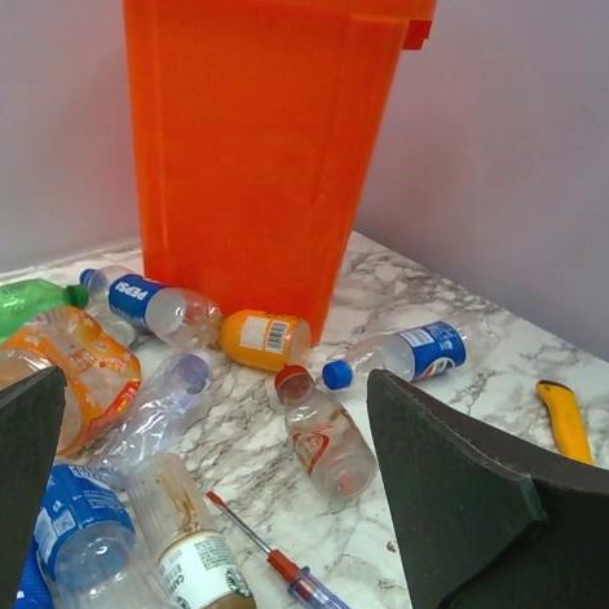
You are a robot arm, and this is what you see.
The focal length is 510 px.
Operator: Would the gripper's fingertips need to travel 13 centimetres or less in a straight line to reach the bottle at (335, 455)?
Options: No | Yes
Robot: No
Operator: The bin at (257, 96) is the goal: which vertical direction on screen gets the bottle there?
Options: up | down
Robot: up
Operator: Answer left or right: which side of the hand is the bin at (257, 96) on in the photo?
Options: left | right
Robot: right
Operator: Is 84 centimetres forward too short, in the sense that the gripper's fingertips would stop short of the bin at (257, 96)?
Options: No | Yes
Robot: No
